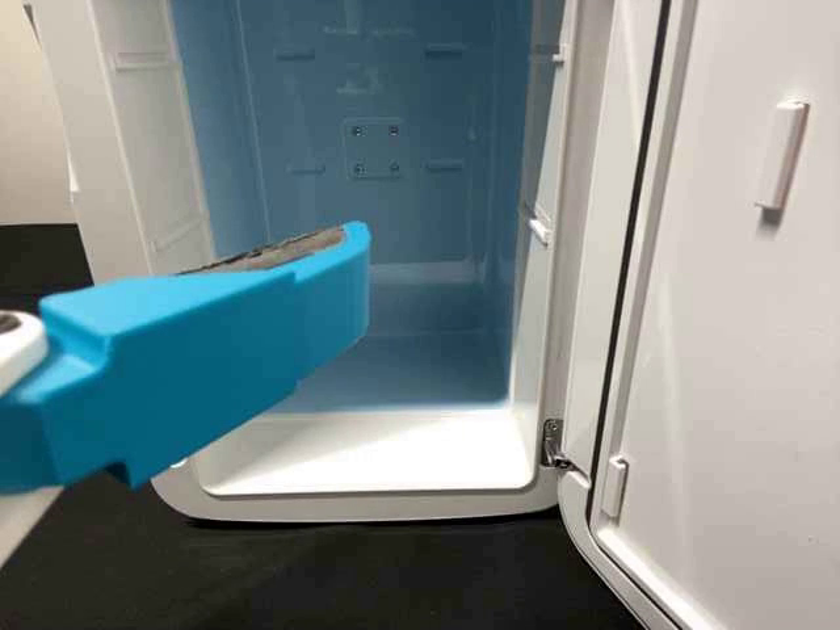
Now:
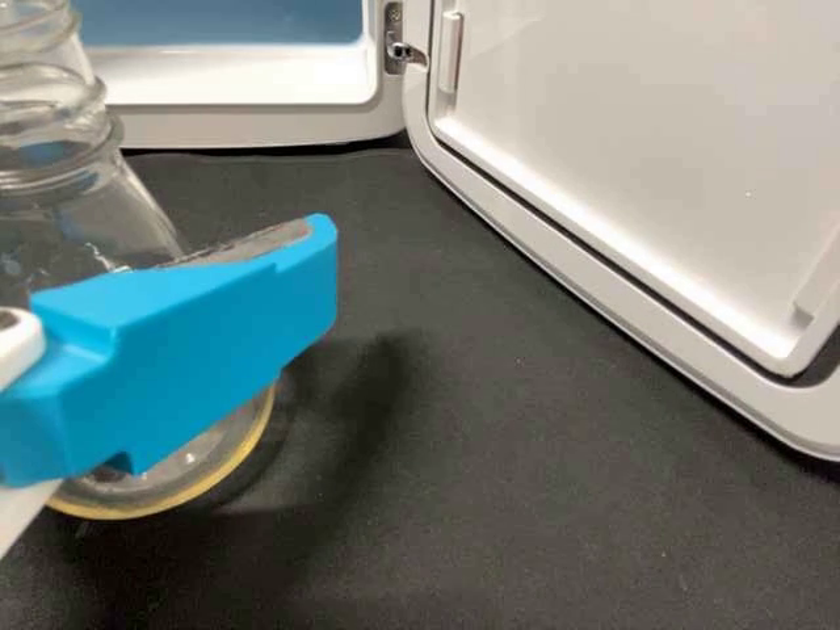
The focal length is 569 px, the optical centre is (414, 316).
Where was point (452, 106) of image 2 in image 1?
[614, 523]
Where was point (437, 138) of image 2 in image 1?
[600, 546]
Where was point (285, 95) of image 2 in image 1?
[449, 475]
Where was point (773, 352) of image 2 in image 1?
out of view
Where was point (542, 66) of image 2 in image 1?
[719, 548]
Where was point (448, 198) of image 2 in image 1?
[609, 599]
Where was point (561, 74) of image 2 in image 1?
[741, 565]
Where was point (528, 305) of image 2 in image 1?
out of view
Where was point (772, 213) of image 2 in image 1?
out of view
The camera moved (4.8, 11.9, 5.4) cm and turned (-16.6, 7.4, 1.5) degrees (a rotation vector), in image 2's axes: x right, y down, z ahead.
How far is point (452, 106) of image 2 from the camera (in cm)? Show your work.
Same point in image 1: (614, 523)
Lens distortion: small
Corrected for the turn = (614, 523) rotated by (16.6, -7.4, -1.5) degrees = (528, 342)
Shift in y = 342 - 106 = 236 px
Pixels from centre = 342 - 316 = 26 px
Depth = (focal length × move down - pixels from centre × move ahead) / shift = (569 × 11.9 - 26 × 5.4) / 236 = (6771.1 - 140.4) / 236 = 6630.7 / 236 = 28.1 cm
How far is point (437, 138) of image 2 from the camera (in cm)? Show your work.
Same point in image 1: (600, 546)
Lens distortion: small
Corrected for the turn = (600, 546) rotated by (16.6, -7.4, -1.5) degrees = (515, 362)
Shift in y = 362 - 138 = 224 px
Pixels from centre = 362 - 316 = 46 px
Depth = (focal length × move down - pixels from centre × move ahead) / shift = (569 × 11.9 - 46 × 5.4) / 224 = (6771.1 - 248.4) / 224 = 6522.7 / 224 = 29.1 cm
